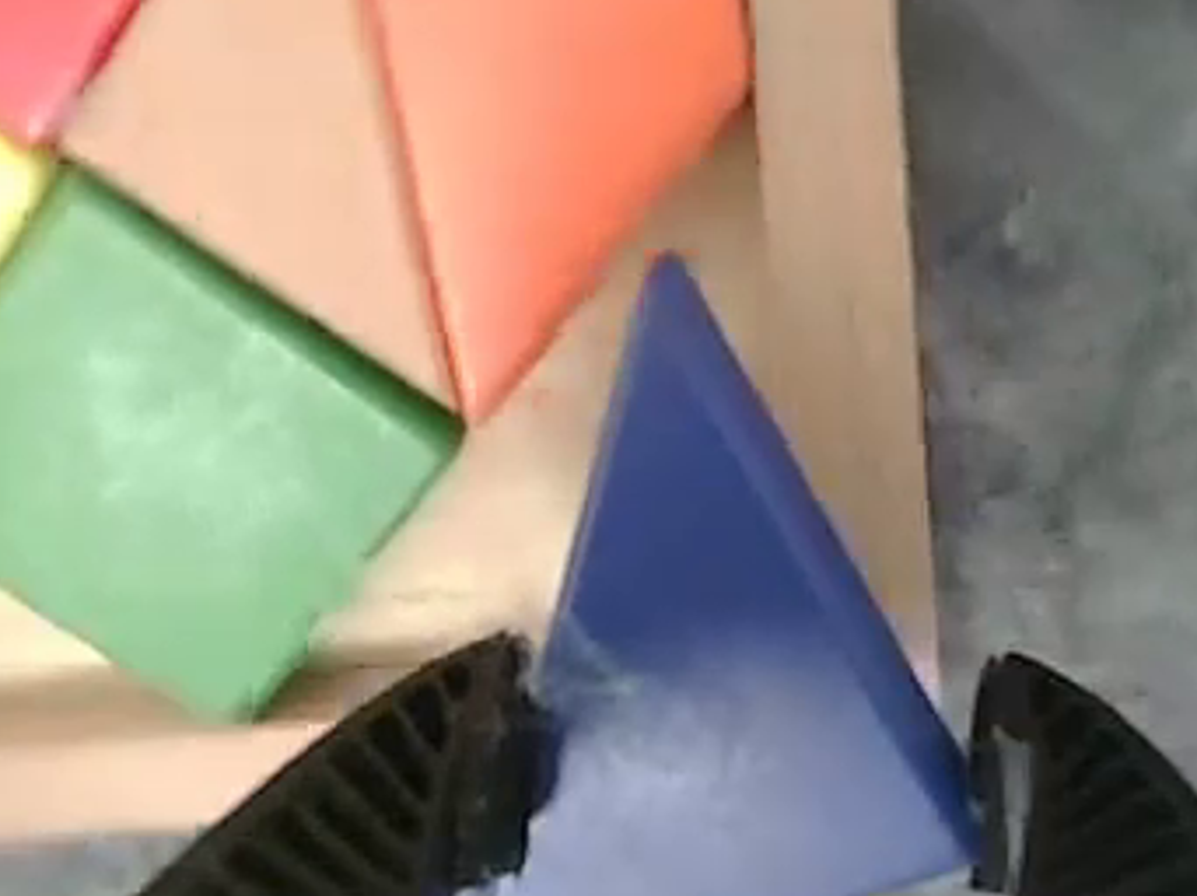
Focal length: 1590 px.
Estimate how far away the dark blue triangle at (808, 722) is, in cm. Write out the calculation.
Physical size: about 3.3 cm
Endpoints: (543, 646), (963, 767)
Size in pixels = sqrt((963 - 543)^2 + (767 - 646)^2) = 437 px
Distance from the camera = focal length * physical size / size in pixels = 1590 * 3.3 / 437 = 12.0 cm
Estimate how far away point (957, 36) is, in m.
0.12
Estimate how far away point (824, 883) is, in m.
0.12
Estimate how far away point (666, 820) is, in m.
0.12
